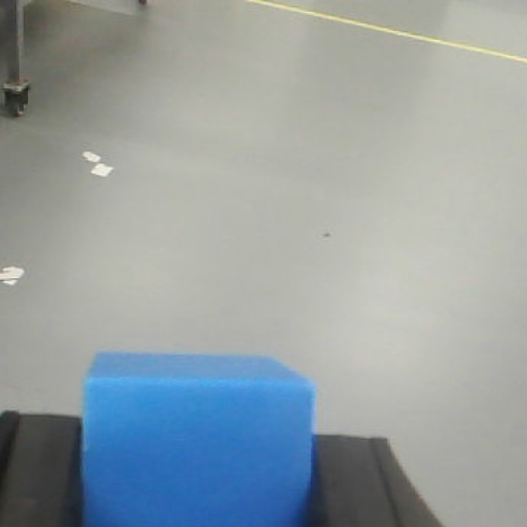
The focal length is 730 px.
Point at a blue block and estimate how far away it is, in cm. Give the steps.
Pixel: (197, 462)
Edge pixels: (84, 479), (309, 479)
Span in the image = 309 − 84 = 225 px
Real span ≈ 3.4 cm
Depth = focal length × real span / span in the image = 730 × 3.4 / 225 = 11.0 cm
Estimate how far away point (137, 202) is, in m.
2.002
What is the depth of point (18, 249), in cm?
175.9
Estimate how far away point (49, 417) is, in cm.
11.7
